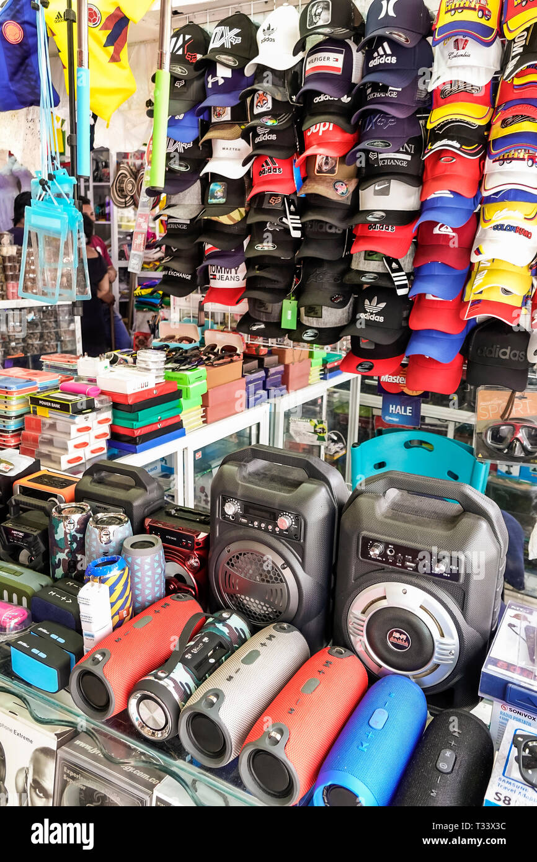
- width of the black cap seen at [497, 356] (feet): 0.6
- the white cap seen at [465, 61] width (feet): 0.6
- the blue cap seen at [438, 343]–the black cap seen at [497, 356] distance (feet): 0.5
